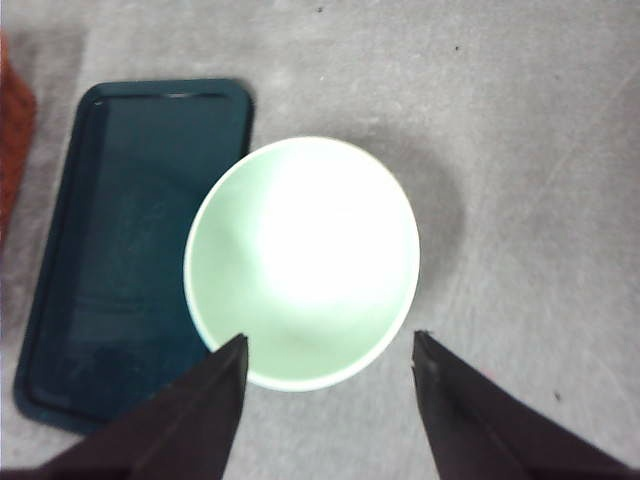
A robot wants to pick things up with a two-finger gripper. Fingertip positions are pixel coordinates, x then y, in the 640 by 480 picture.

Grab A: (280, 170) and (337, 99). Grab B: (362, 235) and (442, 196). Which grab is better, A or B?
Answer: B

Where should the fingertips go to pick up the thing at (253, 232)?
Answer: [[246, 385], [293, 315]]

